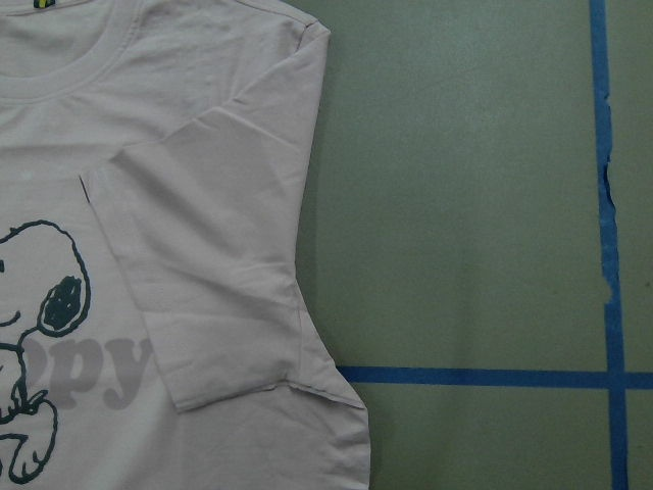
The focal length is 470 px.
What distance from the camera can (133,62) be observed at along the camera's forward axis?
332 millimetres

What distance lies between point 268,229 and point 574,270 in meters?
0.19

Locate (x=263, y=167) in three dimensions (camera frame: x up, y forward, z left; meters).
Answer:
(0.050, 0.314, 0.043)

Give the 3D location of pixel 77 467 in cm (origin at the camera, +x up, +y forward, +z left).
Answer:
(-14.2, 29.9, 15.9)

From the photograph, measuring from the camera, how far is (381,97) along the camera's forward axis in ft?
1.03

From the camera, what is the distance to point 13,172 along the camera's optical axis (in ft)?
1.08

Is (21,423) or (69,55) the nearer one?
(21,423)

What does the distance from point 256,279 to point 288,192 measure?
2.38 inches

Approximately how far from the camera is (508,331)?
0.29m

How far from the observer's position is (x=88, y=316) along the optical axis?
31.1 centimetres

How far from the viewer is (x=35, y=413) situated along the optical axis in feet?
1.00

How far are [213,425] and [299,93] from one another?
222mm

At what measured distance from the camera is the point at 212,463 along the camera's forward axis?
29.2cm

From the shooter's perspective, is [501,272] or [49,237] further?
[49,237]

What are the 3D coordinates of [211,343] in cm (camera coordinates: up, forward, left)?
(-6.3, 29.9, 7.4)

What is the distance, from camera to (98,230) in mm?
319

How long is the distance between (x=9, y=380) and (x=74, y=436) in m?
0.06

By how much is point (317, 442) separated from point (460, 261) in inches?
5.61

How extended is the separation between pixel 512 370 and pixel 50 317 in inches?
11.75

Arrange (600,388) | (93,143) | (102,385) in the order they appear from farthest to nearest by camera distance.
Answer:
(93,143), (102,385), (600,388)

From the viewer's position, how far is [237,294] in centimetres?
30.1

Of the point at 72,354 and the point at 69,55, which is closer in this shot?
the point at 72,354

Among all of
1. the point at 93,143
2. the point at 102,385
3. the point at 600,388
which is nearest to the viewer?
the point at 600,388
